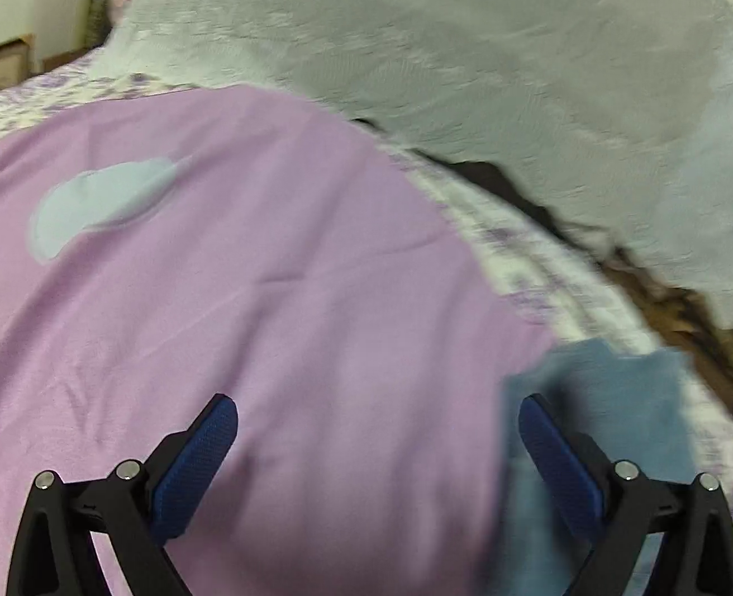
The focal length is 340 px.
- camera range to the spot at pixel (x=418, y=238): 336 mm
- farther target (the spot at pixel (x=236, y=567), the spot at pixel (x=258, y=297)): the spot at pixel (x=258, y=297)
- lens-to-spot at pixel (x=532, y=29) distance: 358 mm
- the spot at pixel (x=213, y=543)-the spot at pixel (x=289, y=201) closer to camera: the spot at pixel (x=213, y=543)
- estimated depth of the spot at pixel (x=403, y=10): 407 mm
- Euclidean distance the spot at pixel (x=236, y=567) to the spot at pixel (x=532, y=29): 662 mm
